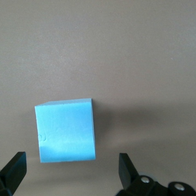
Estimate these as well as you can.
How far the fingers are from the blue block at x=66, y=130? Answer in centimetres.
2.9 centimetres
